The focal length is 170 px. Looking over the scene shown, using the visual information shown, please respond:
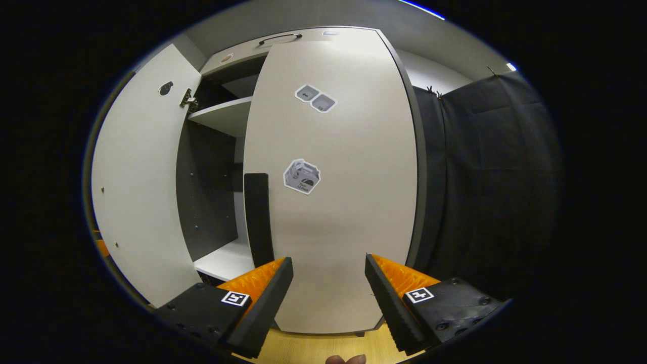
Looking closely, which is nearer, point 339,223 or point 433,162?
point 339,223

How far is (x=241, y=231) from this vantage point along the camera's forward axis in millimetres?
552

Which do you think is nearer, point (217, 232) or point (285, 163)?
point (285, 163)

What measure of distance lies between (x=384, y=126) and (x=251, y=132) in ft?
0.58

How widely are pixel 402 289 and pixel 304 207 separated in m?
0.15

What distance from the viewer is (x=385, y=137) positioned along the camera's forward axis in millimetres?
193

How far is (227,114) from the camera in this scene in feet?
1.02

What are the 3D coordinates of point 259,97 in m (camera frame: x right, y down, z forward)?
(-0.094, -0.145, 0.187)

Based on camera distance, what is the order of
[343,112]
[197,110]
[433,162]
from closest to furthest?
[343,112], [197,110], [433,162]

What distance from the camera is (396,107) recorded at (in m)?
0.19

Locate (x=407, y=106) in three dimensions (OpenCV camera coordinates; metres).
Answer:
(0.123, -0.134, 0.191)

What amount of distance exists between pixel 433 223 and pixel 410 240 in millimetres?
833

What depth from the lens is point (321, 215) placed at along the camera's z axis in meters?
0.20

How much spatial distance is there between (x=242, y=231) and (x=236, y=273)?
269 mm

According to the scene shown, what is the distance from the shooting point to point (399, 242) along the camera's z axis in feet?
0.67

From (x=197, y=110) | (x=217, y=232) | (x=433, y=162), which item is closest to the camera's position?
(x=197, y=110)

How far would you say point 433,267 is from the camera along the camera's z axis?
0.77 metres

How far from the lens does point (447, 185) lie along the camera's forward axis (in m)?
0.78

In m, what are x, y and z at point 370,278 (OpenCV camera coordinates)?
(0.040, 0.091, 0.116)

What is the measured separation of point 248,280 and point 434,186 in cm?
100.6

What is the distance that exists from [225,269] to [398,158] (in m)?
0.47

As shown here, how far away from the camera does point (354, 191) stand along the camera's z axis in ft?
0.64
